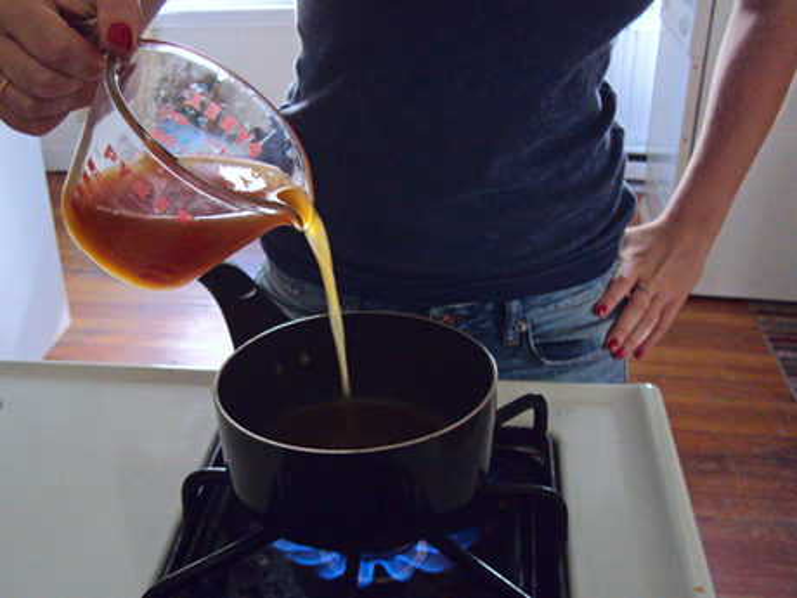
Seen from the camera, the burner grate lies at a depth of 667 millimeters.
